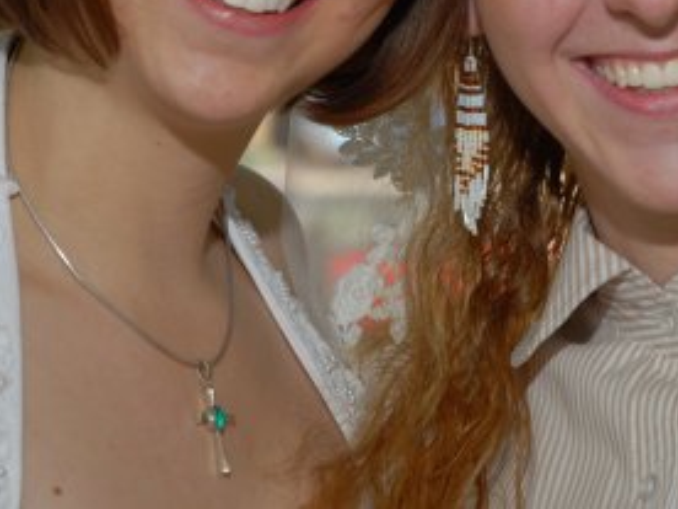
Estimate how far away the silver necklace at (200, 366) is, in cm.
132.5
